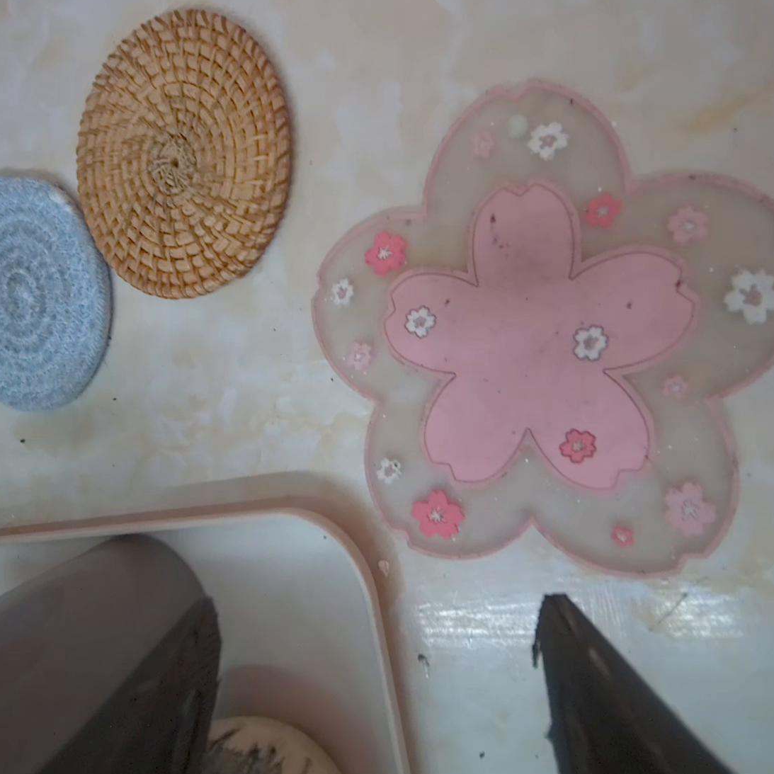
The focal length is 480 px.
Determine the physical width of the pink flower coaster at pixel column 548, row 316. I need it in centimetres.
13.8
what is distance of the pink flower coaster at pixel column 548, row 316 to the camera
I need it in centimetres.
16.0
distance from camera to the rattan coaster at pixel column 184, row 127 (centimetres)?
19.4
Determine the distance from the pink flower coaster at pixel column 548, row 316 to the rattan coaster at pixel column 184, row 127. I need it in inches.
6.3
